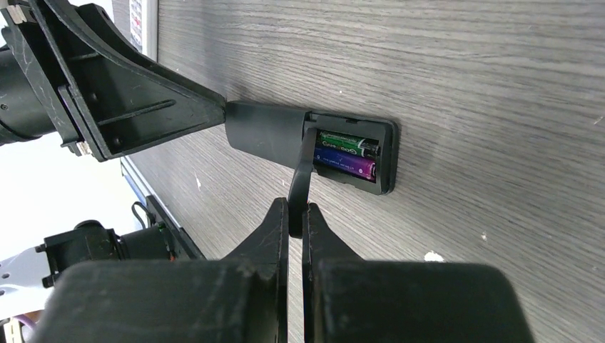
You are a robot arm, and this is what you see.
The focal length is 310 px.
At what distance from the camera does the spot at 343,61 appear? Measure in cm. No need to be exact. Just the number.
16
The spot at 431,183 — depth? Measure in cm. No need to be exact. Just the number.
14
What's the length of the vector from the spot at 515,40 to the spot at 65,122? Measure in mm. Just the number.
239
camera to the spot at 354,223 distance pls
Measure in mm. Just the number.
183
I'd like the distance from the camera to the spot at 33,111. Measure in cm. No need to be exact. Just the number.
20
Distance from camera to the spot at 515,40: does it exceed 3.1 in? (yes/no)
Yes
